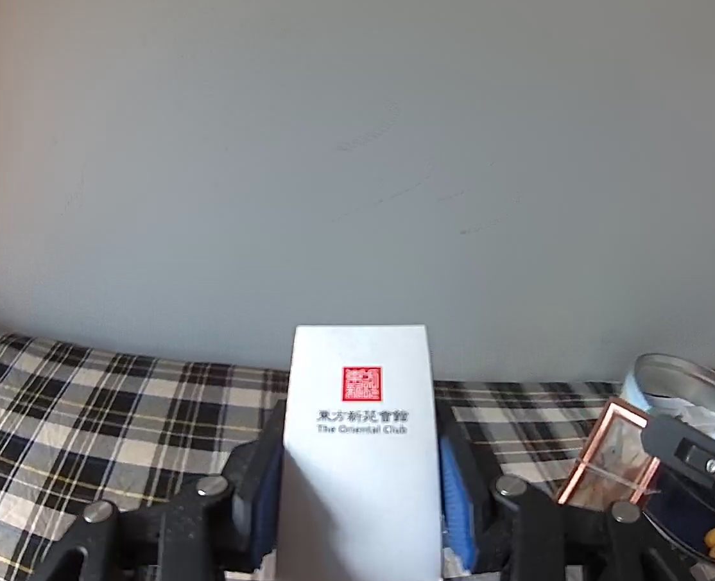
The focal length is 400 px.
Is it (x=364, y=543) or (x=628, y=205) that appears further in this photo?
(x=628, y=205)

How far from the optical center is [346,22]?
0.254 m

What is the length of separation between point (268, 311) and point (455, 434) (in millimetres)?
252

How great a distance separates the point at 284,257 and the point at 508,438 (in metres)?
0.239

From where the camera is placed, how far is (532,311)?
36.5 cm

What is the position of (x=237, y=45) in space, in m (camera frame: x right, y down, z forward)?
(-0.092, -0.190, 0.250)

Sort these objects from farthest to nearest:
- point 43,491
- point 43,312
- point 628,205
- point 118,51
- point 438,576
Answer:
point 628,205, point 43,312, point 118,51, point 43,491, point 438,576

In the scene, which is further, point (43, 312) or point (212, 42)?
point (43, 312)

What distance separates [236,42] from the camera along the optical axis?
0.818 ft

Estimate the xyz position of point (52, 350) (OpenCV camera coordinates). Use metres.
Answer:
(-0.281, 0.050, 0.278)

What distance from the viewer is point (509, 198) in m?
0.322

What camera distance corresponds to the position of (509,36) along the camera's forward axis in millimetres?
266

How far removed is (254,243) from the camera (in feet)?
1.010

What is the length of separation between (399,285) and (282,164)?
141 mm

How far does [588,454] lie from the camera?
15.2 centimetres

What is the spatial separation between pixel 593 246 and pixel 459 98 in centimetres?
20.4

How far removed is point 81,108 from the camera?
24.3cm

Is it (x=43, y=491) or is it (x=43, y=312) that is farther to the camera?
(x=43, y=312)

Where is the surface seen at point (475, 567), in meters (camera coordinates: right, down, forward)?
(0.024, 0.054, 0.061)

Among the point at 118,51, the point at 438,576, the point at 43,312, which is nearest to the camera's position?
the point at 438,576

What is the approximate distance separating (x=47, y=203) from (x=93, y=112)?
91 mm

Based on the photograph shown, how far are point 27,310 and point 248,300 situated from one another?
9.39 inches

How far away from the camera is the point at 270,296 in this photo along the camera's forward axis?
12.75 inches
